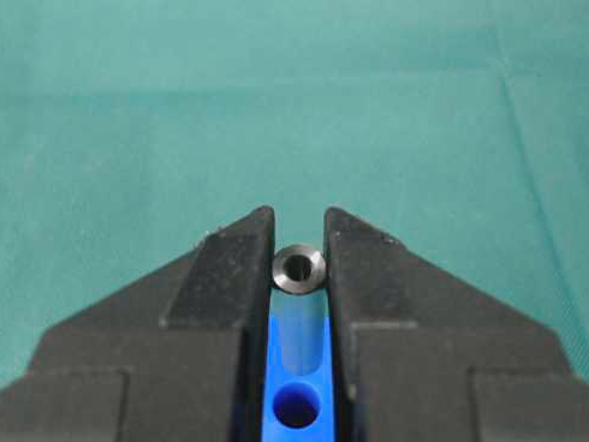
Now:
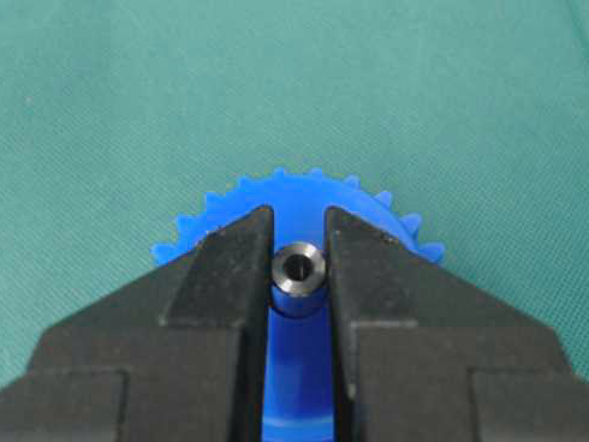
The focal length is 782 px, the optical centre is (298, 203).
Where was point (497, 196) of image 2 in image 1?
hidden
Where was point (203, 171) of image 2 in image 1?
hidden
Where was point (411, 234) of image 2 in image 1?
hidden
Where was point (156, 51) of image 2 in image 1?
[187, 193]
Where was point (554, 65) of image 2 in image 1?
[511, 218]
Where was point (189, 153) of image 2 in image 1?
hidden
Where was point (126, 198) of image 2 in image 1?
hidden
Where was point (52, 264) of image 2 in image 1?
hidden
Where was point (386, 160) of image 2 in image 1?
hidden
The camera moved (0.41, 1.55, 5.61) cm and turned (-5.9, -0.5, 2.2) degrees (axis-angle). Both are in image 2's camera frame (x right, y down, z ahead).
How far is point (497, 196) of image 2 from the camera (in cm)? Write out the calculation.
Same point in image 1: hidden, so can't triangulate
Estimated depth ≈ 23.0 cm
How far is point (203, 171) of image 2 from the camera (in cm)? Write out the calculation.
Same point in image 1: hidden, so can't triangulate
Estimated depth ≈ 23.6 cm
